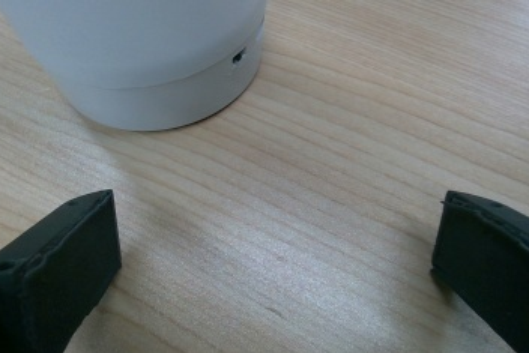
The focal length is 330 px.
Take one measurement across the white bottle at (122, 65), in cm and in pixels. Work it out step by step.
Physical span ≈ 6.8 cm
Edges: (42, 65), (257, 65)
Span in pixels = 257 - 42 = 215 px
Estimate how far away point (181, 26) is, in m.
0.082
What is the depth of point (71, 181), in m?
0.108
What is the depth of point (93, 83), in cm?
9.4
